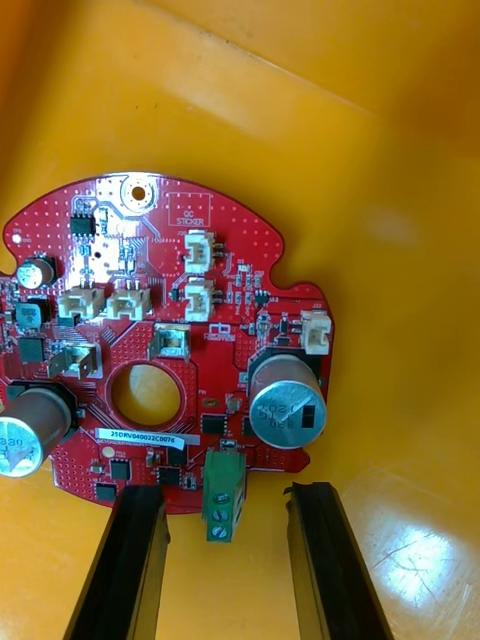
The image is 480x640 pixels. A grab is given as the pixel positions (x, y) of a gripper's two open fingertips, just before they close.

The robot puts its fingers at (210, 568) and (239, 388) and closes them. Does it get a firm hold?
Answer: No

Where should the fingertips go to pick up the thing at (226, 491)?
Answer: [[164, 483], [287, 489]]

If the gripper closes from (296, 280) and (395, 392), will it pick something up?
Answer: No

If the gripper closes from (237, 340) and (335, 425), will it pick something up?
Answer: Yes

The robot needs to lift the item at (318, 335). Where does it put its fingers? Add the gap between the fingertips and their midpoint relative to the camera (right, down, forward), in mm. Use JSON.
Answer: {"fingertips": [[206, 359], [370, 373]], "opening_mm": 38, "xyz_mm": [13, 13, 91]}

